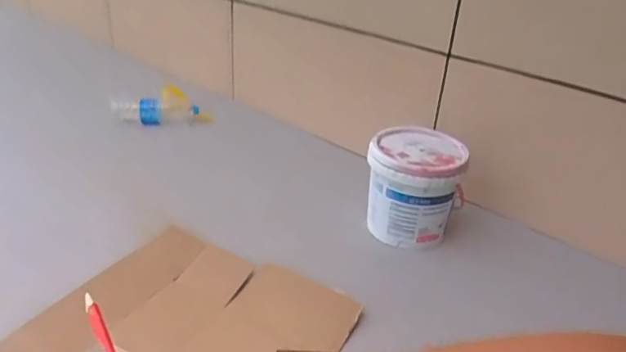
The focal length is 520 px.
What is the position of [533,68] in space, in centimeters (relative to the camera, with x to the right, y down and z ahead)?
(58.4, -28.5, 138.6)

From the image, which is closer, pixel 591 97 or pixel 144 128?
pixel 591 97

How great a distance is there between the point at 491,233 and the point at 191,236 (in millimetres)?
850

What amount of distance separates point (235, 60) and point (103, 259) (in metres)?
1.05

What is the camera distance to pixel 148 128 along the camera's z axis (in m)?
2.06

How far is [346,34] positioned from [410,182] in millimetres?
868

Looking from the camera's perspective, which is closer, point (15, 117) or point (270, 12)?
point (15, 117)

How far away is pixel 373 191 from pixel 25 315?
102.4 centimetres

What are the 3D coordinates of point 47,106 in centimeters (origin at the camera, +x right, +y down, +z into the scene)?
(-100.3, -26.1, 197.7)

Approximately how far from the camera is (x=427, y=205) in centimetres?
132.3

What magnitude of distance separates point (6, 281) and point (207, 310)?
705 millimetres

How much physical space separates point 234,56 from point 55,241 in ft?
3.47

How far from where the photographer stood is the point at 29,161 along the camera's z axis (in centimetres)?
172.2

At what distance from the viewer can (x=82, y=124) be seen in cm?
202.1

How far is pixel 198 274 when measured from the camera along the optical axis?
121.5cm

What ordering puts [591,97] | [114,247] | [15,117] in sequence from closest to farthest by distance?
[591,97], [114,247], [15,117]

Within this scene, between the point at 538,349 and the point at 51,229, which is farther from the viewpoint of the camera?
the point at 51,229

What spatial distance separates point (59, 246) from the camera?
149.5 centimetres

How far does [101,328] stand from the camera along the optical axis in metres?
0.40

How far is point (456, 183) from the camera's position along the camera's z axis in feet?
4.28

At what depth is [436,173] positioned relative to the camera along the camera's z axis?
4.144 ft

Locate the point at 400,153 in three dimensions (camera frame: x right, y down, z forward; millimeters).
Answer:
(228, -58, 1355)

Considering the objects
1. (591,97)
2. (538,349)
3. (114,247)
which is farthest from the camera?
(114,247)
